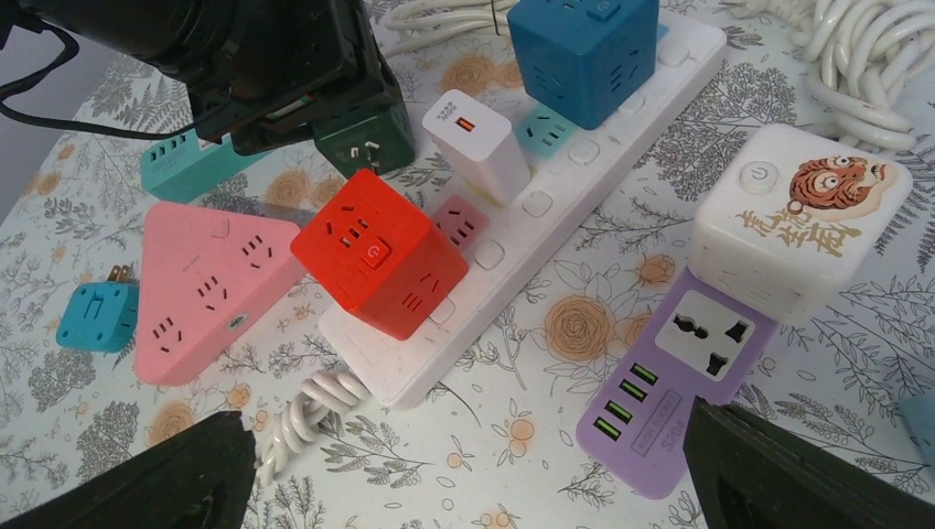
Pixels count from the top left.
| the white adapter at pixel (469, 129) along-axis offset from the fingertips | 0.185m. |
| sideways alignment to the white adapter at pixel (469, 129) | Left by 0.007m. |
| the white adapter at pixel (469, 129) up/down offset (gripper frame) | Up by 0.031m. |
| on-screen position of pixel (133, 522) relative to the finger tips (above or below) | Below. |
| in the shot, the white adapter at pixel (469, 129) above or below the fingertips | Above. |
